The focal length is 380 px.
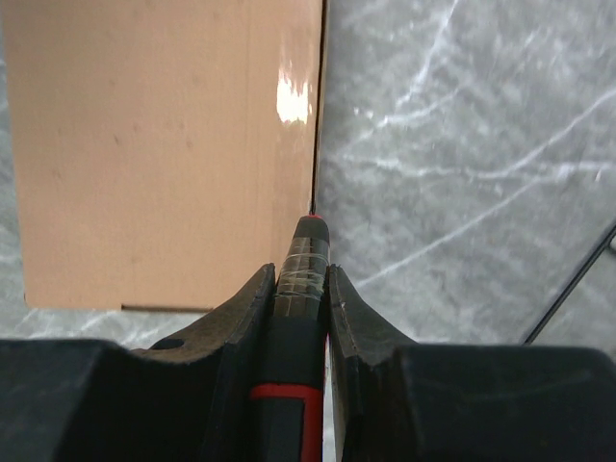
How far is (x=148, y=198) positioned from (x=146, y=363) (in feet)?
0.691

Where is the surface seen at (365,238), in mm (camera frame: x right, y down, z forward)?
(41, 8, 309)

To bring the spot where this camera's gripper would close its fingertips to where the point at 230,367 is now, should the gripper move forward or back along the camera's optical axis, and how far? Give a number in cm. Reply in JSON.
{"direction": "back", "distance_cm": 8.0}

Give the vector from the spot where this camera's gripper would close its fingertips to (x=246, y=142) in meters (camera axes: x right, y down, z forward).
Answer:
(-0.036, -0.071, 0.081)

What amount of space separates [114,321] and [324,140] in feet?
0.751

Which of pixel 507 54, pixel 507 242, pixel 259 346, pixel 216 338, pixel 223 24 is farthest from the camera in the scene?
pixel 507 242

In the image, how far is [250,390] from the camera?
9.2 cm

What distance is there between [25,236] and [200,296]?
4.45 inches

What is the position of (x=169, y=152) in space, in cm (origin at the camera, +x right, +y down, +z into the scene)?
(-8.8, -4.6, 22.8)

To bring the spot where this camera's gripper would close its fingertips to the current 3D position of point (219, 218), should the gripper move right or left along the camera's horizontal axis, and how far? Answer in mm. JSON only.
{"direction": "left", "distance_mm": 54}

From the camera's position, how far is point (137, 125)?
0.224 meters

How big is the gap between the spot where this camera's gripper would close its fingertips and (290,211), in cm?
9.6

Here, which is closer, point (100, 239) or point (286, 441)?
point (286, 441)

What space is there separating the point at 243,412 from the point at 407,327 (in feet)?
0.870

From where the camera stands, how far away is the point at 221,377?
0.206 feet

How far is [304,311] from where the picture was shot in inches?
4.58

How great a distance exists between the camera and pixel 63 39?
214 millimetres

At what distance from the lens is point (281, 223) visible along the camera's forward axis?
241mm

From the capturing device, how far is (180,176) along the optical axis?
0.756 ft

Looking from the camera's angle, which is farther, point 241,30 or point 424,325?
point 424,325

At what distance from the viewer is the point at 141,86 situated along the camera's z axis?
0.722ft

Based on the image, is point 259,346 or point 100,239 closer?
point 259,346

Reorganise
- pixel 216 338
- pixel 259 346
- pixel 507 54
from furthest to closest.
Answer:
pixel 507 54, pixel 259 346, pixel 216 338

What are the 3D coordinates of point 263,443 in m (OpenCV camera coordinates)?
(-0.012, 0.049, 0.085)

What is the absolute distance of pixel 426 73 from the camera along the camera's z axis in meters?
0.287

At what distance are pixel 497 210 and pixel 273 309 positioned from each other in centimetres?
25.4

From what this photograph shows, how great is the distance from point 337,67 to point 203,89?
0.109 meters
